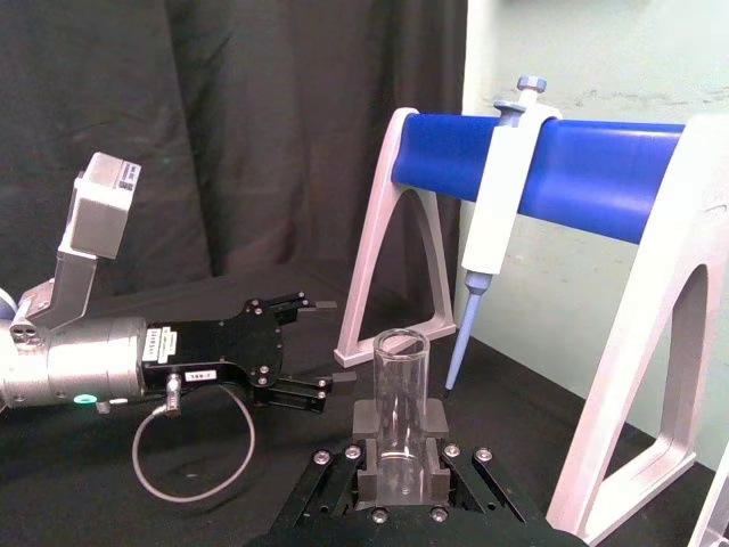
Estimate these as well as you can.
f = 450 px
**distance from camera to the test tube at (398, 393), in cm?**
14.4

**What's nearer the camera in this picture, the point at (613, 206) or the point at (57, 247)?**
point at (613, 206)

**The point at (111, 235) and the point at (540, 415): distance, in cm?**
40.0

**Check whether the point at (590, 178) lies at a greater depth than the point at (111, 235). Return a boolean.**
true

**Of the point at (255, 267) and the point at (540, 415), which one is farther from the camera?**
point at (255, 267)

